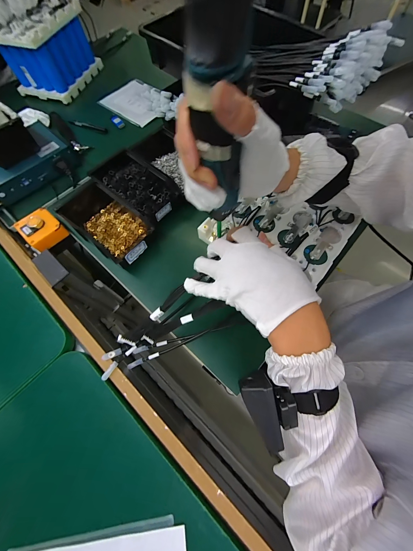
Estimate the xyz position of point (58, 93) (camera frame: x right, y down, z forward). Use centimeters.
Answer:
(-45.7, -56.6, 72.0)

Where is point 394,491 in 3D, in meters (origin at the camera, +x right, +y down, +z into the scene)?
(0.177, 0.203, 0.204)

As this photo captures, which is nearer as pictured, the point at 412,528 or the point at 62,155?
the point at 412,528

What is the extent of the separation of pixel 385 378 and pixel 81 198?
61.6 cm

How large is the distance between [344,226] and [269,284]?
0.598 feet

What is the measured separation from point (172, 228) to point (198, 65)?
39.1cm

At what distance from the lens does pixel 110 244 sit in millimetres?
487

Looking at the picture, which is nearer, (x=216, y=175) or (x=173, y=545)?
(x=216, y=175)

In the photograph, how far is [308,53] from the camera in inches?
17.52

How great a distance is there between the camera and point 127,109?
0.699 metres

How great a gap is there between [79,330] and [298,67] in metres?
0.651

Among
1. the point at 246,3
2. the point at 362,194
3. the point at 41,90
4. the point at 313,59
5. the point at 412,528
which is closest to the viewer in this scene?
the point at 246,3

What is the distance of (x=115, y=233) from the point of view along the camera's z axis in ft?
1.637

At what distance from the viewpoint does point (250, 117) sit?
143 millimetres

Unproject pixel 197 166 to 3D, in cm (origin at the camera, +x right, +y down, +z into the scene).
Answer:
(-0.7, -9.0, 18.6)

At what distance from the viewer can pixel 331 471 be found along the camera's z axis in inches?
7.85

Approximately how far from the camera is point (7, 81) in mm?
808

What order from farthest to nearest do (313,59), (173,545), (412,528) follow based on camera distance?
(313,59) > (173,545) > (412,528)

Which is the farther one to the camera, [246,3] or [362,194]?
[362,194]

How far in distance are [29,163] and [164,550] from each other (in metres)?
0.742

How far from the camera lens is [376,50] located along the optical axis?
411mm

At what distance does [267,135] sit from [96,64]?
99.0 centimetres

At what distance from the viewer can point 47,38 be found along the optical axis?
2.045 feet
